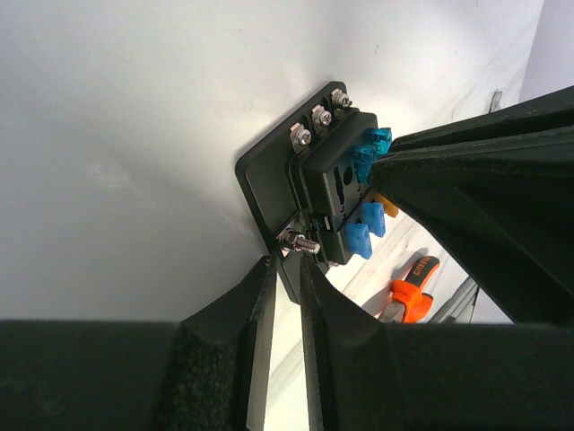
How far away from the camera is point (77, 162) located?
0.258ft

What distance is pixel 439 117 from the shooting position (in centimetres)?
28.2

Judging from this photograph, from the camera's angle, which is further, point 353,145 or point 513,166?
point 353,145

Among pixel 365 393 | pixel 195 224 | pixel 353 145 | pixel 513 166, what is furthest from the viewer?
pixel 353 145

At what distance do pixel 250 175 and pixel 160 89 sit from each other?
0.126ft

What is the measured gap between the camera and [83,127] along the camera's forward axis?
0.255 ft

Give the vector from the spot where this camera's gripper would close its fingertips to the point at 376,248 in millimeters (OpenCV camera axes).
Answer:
(69, 4, 95)

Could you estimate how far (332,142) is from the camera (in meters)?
0.129

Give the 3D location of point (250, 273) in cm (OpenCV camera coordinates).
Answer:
(-1.2, 1.9, 11.9)

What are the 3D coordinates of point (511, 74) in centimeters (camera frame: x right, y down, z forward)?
(32.3, -20.4, 49.7)

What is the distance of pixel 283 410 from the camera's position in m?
0.189

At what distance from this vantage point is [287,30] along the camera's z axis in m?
0.120

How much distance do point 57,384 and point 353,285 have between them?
205 mm

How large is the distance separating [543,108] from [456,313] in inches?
22.83

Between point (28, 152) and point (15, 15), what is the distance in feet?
0.084

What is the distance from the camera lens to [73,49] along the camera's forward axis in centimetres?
7.3

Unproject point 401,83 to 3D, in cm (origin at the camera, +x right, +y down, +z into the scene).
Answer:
(6.9, -8.0, 20.9)

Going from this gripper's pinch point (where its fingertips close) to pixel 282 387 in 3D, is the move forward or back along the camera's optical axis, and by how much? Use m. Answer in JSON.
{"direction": "forward", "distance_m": 0.032}

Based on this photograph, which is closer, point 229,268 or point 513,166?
point 513,166

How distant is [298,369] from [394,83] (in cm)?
16.9

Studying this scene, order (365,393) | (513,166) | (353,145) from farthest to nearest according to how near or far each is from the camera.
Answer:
(353,145)
(513,166)
(365,393)

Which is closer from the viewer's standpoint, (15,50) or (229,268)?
(15,50)

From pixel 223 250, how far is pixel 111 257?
0.039 meters

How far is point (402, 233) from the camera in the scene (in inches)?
11.10

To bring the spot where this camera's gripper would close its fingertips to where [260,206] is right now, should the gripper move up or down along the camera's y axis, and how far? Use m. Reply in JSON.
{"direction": "up", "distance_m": 0.022}

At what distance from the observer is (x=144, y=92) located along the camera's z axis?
86mm

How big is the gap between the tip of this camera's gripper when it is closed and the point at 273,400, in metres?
0.081
